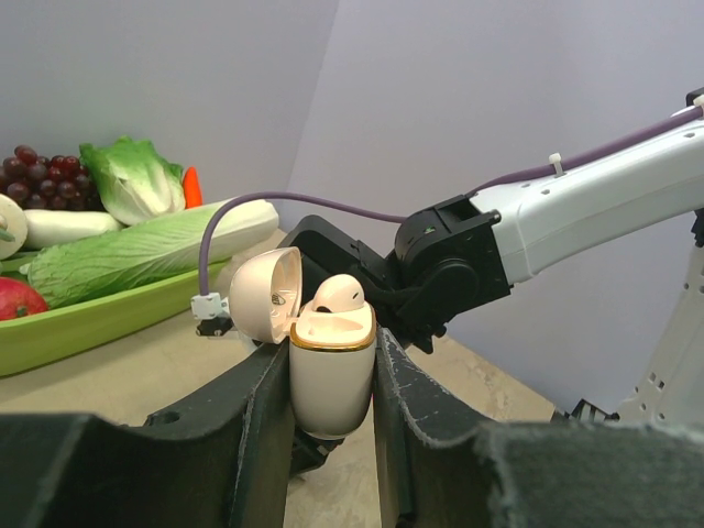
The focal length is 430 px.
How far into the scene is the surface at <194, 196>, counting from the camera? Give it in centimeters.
63.0 cm

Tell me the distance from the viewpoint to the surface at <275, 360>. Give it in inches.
4.2 in

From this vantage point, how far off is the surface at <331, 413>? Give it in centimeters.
10.5 cm

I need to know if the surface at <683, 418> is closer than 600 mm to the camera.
yes

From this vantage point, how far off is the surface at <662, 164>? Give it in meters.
0.268 m

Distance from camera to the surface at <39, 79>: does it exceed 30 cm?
yes

